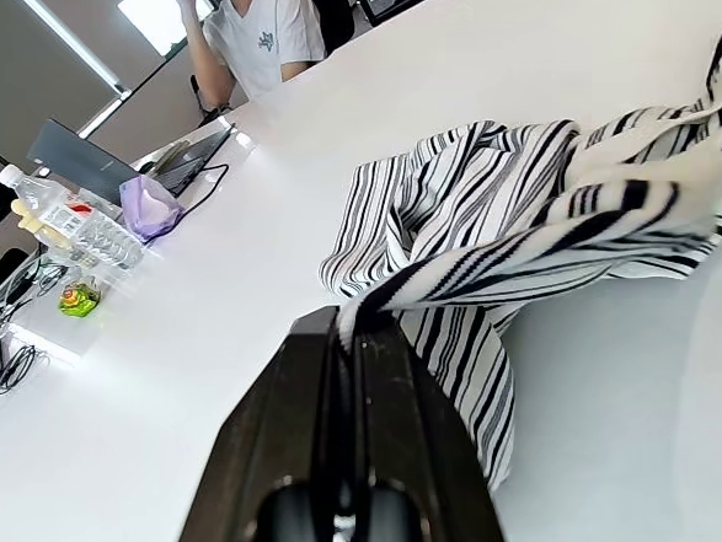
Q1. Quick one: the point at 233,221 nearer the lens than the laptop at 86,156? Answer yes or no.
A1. Yes

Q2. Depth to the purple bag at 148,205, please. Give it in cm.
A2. Close to 65.8 centimetres.

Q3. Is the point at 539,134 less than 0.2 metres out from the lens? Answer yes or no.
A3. No

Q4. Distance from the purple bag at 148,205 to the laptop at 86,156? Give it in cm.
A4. 22.3 centimetres or so.

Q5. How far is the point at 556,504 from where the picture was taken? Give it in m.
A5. Close to 0.141 metres.

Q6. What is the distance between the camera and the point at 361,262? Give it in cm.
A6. Approximately 28.0 centimetres.

